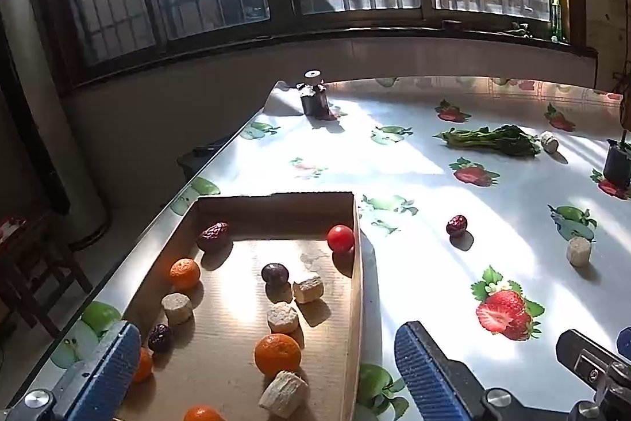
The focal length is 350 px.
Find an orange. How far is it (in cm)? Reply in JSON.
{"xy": [277, 354], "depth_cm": 25.1}
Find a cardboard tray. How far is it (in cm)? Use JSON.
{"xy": [207, 367], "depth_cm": 28.3}
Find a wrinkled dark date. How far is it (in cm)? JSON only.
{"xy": [214, 237], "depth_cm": 39.9}
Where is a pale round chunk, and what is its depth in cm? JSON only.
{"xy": [281, 315], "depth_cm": 29.6}
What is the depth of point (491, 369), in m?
0.226
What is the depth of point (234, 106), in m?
1.538
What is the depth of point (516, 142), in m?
0.469
